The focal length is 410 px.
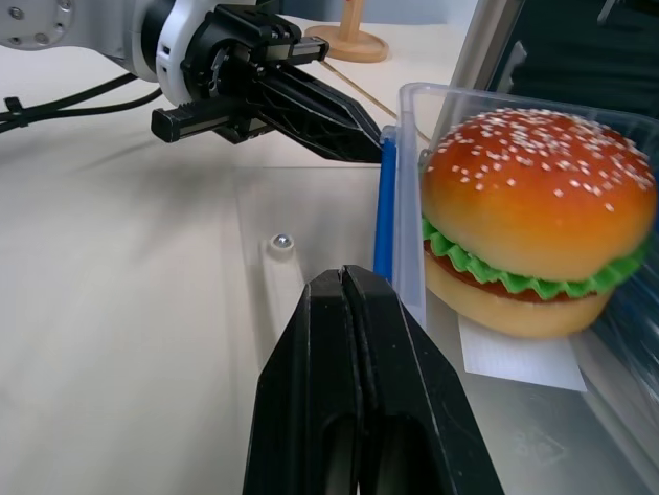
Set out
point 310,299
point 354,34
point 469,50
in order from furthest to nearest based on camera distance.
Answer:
1. point 354,34
2. point 469,50
3. point 310,299

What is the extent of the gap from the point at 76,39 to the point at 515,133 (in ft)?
0.712

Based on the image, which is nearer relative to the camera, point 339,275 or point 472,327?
point 339,275

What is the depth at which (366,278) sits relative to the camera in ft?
0.272

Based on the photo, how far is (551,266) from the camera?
6.47 inches

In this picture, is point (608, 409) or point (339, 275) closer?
point (339, 275)

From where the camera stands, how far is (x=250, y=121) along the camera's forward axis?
216 mm

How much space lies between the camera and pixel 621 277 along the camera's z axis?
17.6 centimetres

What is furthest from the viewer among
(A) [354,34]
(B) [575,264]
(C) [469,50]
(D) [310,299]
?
(A) [354,34]

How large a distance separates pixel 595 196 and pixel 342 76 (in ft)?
1.281

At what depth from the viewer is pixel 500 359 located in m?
0.196

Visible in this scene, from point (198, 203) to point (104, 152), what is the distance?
95 mm

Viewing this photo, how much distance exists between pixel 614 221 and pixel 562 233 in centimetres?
2.2

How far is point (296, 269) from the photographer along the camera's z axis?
9.16 inches

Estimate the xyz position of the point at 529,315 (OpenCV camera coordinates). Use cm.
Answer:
(8.9, 3.0, 18.4)

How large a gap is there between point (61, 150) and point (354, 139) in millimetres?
235

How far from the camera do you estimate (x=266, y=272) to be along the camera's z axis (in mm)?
230

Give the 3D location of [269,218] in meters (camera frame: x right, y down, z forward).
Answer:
(-0.040, -0.019, 0.273)

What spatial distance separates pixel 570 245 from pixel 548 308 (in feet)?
0.113

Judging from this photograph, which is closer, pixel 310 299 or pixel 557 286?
pixel 310 299

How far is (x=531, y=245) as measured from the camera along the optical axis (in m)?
0.162

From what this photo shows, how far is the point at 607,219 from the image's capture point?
160 mm

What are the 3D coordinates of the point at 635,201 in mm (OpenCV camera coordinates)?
(122, -18, 165)
